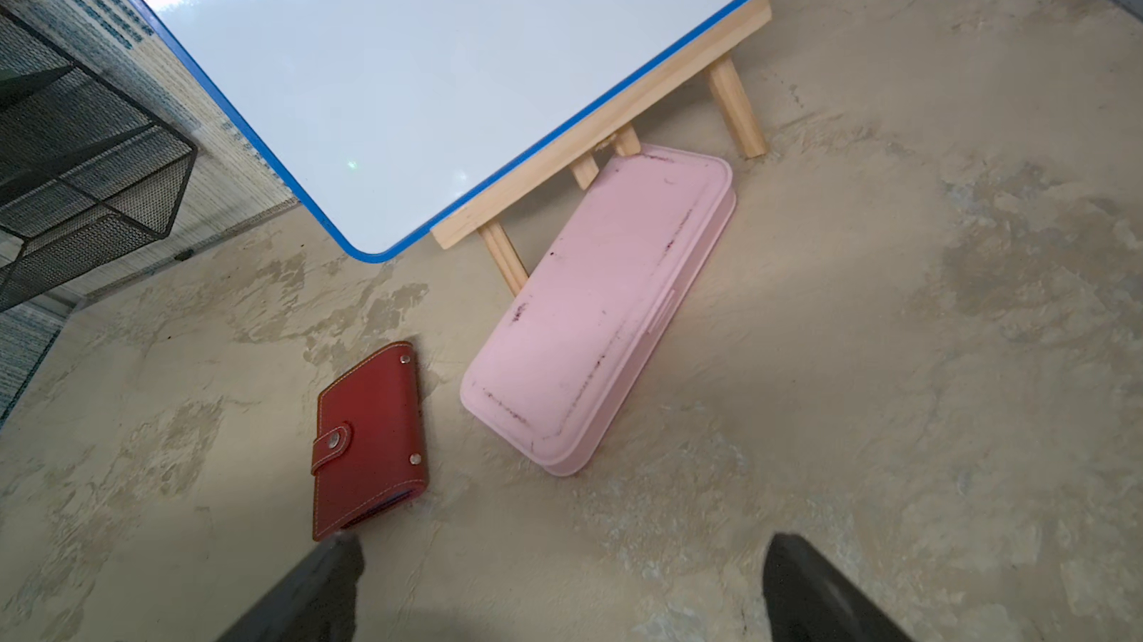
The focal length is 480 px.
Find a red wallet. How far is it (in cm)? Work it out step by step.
Position in the image: (370, 442)
Opposite edges: (367, 357), (370, 516)
Apparent size = sqrt((370 - 367)^2 + (516 - 357)^2) = 159 px
Physical size: about 10.6 cm
Depth = focal length * physical size / apparent size = 480 * 10.6 / 159 = 32.0 cm
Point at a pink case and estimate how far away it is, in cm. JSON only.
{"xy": [597, 319], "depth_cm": 27.5}
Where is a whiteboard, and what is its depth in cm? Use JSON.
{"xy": [418, 37], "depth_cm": 25.5}
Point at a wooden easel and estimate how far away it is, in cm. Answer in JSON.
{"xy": [729, 98], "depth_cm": 30.0}
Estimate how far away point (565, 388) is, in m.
0.261
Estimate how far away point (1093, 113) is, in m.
0.250
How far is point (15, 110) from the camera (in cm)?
48.9
